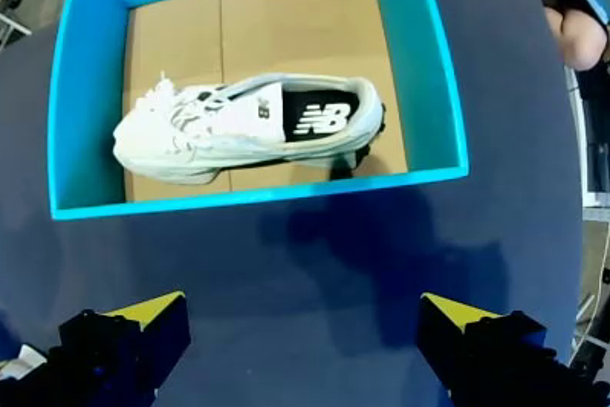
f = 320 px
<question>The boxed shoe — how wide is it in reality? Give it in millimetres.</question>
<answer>79</answer>
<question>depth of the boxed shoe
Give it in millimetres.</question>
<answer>268</answer>
